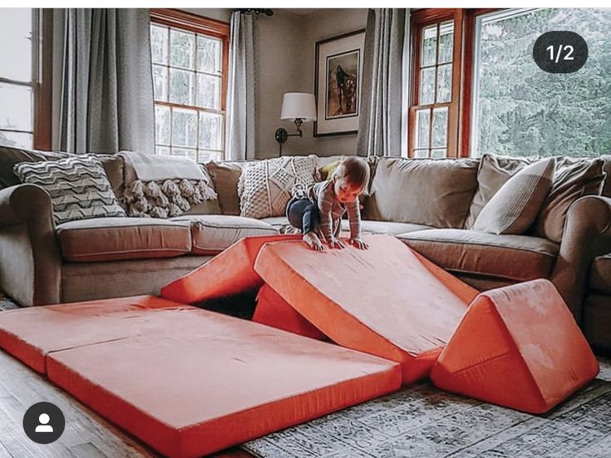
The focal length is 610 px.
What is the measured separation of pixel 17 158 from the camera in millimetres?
3328

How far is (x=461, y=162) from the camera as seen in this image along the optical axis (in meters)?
3.72

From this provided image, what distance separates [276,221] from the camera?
3775mm

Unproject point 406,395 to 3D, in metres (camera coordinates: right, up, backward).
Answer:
(0.30, -0.49, -1.81)

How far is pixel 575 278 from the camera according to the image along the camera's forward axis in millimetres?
2447

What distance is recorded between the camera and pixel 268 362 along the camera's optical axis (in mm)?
1858

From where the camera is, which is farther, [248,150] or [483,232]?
[248,150]

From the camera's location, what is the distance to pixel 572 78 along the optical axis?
156 inches

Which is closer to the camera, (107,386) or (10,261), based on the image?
(107,386)

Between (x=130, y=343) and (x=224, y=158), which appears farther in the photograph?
(x=224, y=158)

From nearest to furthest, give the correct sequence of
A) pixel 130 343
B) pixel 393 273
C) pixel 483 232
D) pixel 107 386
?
pixel 107 386 < pixel 130 343 < pixel 393 273 < pixel 483 232

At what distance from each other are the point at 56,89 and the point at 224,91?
1.53 meters

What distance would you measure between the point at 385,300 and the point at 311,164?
2171 mm

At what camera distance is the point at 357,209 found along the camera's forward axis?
8.84 feet

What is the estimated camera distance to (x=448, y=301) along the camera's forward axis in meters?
2.48

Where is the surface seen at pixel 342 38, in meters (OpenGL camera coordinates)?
(0.33, 1.70, -5.48)

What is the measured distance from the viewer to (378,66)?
16.1ft

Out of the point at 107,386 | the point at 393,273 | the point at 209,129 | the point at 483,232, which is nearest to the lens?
the point at 107,386

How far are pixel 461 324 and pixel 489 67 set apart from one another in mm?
3229

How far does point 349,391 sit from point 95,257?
5.43ft

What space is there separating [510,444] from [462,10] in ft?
12.5

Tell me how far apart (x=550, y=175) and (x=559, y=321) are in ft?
3.68

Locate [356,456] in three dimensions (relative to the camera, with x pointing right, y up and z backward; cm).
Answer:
(11, -51, -136)
